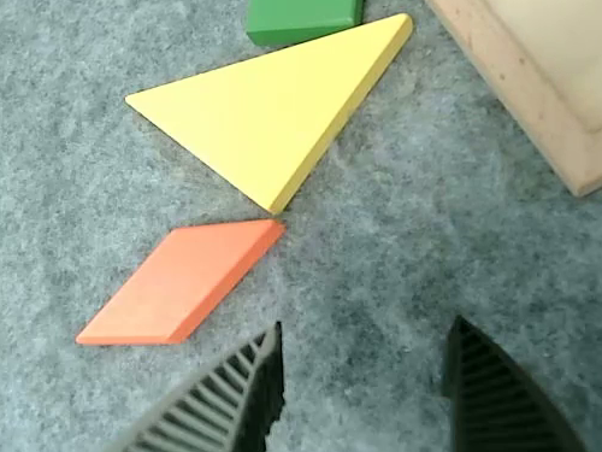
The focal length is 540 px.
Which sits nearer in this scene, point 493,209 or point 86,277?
point 493,209

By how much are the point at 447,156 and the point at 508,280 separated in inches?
1.51

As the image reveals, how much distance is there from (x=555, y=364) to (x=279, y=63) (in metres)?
0.11

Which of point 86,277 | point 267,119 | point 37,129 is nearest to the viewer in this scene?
point 267,119

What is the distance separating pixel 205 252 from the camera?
0.541 feet

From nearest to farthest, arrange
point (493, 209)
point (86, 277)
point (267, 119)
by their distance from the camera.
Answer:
point (493, 209) → point (267, 119) → point (86, 277)

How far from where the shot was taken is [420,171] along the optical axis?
0.15 metres

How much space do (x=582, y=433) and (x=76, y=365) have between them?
153mm

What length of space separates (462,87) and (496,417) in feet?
0.32

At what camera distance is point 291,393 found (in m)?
0.15

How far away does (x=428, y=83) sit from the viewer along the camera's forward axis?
158mm

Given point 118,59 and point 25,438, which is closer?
point 25,438

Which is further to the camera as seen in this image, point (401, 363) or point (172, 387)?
point (172, 387)

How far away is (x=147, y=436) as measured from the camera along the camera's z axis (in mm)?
90

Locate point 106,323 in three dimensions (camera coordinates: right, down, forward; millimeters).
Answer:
(-60, 30, 172)

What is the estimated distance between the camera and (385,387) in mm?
144

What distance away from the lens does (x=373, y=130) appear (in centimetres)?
16.1

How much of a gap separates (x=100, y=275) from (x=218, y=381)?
0.10 metres

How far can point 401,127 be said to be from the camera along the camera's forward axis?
158 mm

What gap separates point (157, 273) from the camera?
170mm

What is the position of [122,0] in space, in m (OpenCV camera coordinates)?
(-0.066, -0.083, 0.210)

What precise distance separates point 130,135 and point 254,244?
0.07 metres

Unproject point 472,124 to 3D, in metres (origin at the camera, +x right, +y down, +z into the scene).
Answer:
(0.048, -0.028, 0.151)
